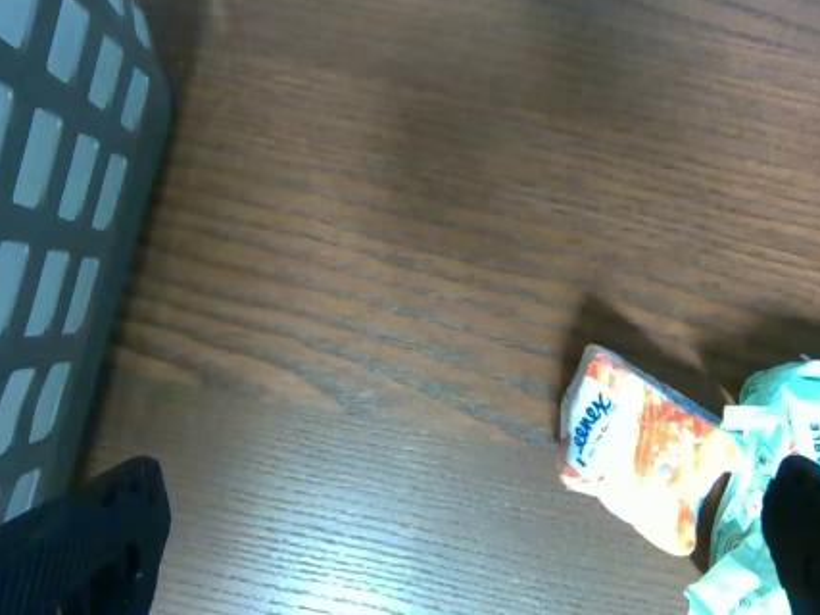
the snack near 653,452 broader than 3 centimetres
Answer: yes
